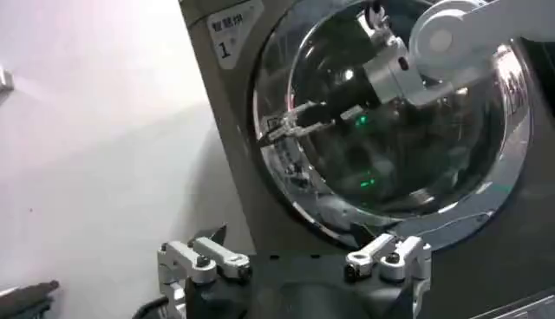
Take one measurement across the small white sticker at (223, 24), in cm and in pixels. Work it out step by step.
Actual span ≈ 9.6 cm
Edge pixels: (208, 17), (246, 36)
Span in the image = √((246 − 208)² + (36 − 17)²) = 42 px
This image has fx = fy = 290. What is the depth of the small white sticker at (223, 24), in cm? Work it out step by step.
Depth = focal length × actual span / span in the image = 290 × 9.6 / 42 = 66.3 cm
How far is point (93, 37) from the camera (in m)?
1.57
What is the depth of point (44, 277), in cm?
131.0
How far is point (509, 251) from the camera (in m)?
0.55
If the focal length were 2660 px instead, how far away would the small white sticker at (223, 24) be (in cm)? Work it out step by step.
Depth = focal length × actual span / span in the image = 2660 × 9.6 / 42 = 608.0 cm
